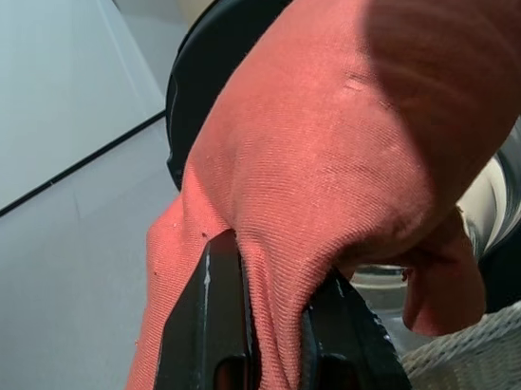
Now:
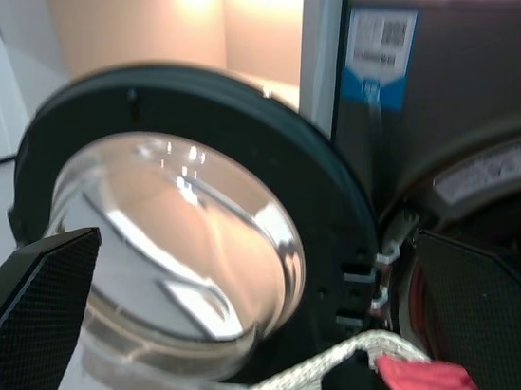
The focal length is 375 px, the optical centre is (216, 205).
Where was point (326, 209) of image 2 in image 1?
out of view
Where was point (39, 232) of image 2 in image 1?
hidden
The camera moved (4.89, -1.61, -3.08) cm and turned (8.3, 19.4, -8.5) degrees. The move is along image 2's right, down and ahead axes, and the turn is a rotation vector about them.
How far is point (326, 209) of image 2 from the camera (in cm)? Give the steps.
Same point in image 1: out of view, so can't triangulate
Depth by eye ≈ 31.0 cm
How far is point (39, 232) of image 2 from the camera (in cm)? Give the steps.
Same point in image 1: hidden, so can't triangulate
Depth by eye ≈ 39.6 cm
